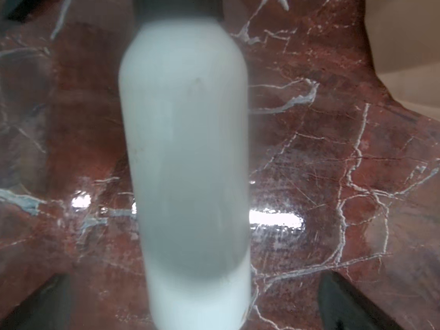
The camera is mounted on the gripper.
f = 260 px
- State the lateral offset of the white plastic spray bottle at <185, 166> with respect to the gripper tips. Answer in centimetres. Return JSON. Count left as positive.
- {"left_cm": 0.3}
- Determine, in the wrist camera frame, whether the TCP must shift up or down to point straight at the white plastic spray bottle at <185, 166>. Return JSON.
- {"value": "up"}
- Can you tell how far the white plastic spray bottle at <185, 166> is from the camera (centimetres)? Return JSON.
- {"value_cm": 8.6}
